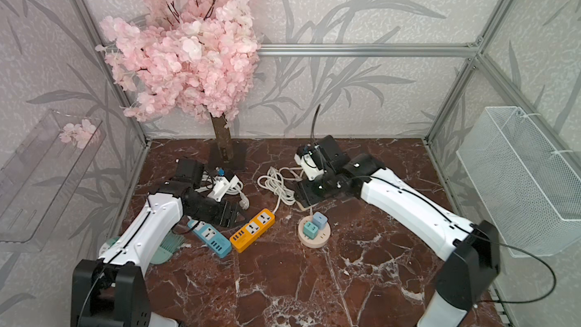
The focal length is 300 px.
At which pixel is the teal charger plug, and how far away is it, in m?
(309, 230), 0.894 m
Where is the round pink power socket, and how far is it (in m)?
(323, 236), 0.928 m
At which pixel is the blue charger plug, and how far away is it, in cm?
(319, 220), 92.2 cm
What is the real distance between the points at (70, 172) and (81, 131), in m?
0.171
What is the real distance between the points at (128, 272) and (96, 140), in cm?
46.9
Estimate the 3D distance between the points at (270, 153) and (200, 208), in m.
0.517
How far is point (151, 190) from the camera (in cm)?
60.3
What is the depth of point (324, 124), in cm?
122.8
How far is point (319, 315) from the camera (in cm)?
81.2
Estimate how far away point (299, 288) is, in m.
0.854
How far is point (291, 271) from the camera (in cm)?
88.8
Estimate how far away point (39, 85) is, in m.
0.734
